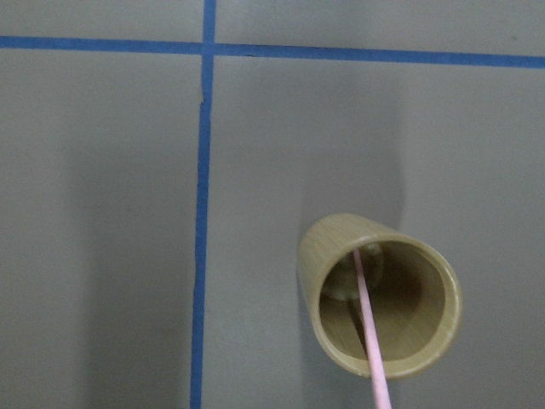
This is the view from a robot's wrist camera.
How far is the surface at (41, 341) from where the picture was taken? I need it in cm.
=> about 34.1 centimeters
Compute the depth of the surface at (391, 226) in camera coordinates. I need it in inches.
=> about 13.4 inches
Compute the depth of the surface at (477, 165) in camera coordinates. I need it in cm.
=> about 34.0 centimeters
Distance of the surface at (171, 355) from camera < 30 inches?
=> yep
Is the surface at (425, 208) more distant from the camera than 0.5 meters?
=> nope
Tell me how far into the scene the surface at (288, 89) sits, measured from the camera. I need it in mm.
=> about 333 millimeters
